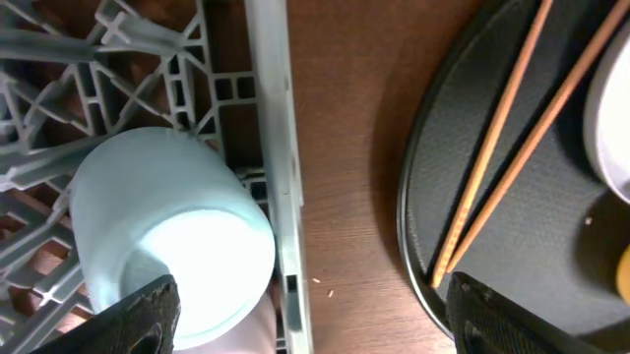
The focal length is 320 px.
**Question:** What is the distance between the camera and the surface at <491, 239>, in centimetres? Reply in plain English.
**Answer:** In camera coordinates, the surface at <491, 239> has a depth of 27 centimetres.

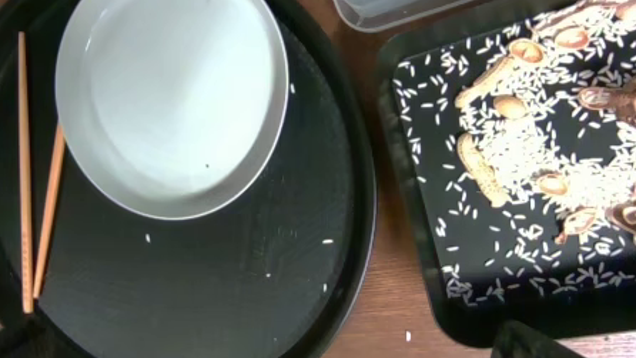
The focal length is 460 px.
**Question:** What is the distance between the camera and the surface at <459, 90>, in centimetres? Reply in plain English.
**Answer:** In camera coordinates, the surface at <459, 90> has a depth of 30 centimetres.

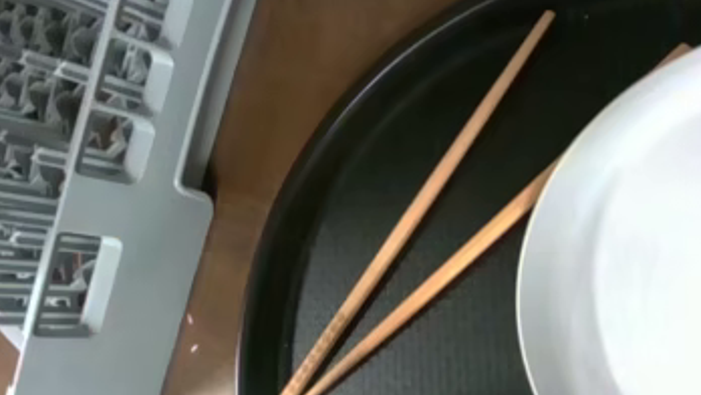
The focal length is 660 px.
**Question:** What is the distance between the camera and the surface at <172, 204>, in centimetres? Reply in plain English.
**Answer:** In camera coordinates, the surface at <172, 204> has a depth of 39 centimetres.

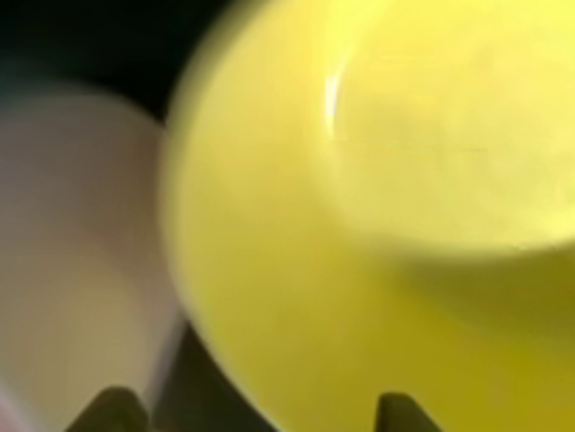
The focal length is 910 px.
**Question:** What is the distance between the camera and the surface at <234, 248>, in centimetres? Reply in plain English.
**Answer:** In camera coordinates, the surface at <234, 248> has a depth of 16 centimetres.

